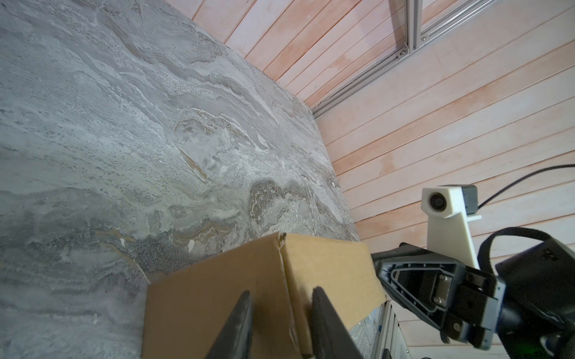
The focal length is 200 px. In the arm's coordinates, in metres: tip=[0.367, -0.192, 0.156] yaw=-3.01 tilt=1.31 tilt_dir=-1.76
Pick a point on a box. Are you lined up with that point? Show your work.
Box: at (280, 264)
Going straight down, the gripper lands at: (282, 297)
Gap right in the image ≈ -0.009 m
Gap up in the image ≈ 0.010 m
Image right, in the arm's axes = (cos(yaw), sin(yaw)) = (cos(-3.01), sin(-3.01)) = (-0.991, -0.131)
Image up, in the arm's axes = (-sin(yaw), cos(yaw)) = (0.131, -0.991)
Move = gap right · image right + gap up · image up = -0.009 · (-0.991, -0.131) + 0.010 · (0.131, -0.991) = (0.010, -0.009) m
Target = tip + move = (0.367, -0.192) + (0.010, -0.009) = (0.377, -0.201) m
Length of the move = √(0.010² + (-0.009)²) = 0.013 m
Lined up (within 0.02 m)? 0.013 < 0.02, so yes
